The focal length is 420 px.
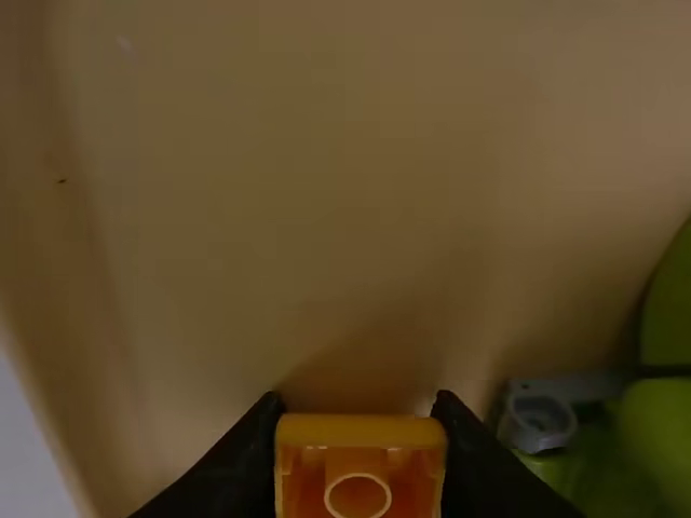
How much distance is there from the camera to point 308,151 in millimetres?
73

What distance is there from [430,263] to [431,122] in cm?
2.8

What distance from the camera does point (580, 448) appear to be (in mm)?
90

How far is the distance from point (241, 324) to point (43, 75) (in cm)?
5.3

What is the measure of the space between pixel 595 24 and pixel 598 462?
0.273ft

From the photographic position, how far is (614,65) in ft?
0.239

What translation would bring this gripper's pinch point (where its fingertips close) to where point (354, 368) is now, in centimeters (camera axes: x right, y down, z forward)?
(-0.1, -1.0, 0.1)

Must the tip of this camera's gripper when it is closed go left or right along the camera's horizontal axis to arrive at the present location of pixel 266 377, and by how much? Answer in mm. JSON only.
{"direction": "left", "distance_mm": 20}

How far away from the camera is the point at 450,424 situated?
0.078 m

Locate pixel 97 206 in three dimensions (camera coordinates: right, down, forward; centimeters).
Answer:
(-4.4, -1.0, 7.2)

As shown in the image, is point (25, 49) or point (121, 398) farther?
point (121, 398)

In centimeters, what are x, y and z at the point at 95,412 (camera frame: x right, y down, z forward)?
(-5.7, 3.3, 9.1)

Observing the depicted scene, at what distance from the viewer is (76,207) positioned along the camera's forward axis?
72mm

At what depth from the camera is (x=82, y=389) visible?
88 millimetres

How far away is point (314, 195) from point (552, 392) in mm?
73

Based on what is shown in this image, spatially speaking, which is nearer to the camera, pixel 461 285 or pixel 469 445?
pixel 469 445

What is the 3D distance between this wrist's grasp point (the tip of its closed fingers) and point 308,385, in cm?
1.3

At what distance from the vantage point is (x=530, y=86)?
7.3 centimetres

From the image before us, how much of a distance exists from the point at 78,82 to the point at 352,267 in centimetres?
5.4

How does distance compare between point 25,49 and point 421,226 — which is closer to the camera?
point 25,49

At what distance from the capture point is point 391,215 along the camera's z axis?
0.263ft

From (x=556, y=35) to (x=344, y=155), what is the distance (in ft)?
0.132

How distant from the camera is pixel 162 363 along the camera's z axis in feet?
0.290

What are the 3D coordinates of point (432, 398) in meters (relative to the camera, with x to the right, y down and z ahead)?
(0.019, 0.033, 0.103)
